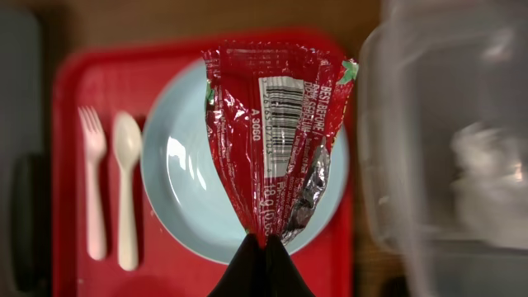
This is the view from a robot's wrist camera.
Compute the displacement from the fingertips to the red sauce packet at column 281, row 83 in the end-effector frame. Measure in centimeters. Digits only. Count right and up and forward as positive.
(+0.8, +5.1, +3.2)
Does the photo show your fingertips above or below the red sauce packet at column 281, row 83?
below
